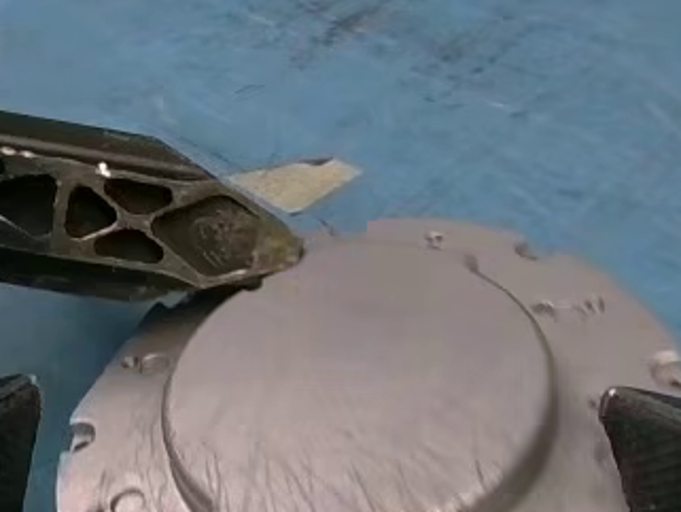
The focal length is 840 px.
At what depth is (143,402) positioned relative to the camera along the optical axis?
0.417 feet

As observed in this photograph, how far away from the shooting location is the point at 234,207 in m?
0.14

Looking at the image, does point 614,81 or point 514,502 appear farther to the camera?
point 614,81

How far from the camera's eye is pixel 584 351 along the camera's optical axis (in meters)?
0.13

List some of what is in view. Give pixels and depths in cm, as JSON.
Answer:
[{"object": "lid", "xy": [368, 400], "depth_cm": 11.5}]

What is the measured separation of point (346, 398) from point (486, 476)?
0.072 ft

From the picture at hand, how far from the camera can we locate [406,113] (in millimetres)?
248

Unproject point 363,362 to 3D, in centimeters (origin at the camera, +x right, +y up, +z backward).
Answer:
(0.3, -1.5, -12.1)

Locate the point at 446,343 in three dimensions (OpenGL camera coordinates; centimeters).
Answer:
(1.5, -1.3, -12.1)

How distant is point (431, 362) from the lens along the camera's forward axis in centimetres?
11.9

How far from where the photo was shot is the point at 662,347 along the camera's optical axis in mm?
128

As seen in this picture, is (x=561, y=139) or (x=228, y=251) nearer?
(x=228, y=251)

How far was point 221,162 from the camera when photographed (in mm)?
240

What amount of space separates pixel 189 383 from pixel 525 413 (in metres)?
0.05

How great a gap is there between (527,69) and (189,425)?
17.9cm

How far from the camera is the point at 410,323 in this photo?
125 mm

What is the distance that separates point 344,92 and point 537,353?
15.8 cm

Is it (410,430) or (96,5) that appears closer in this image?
(410,430)
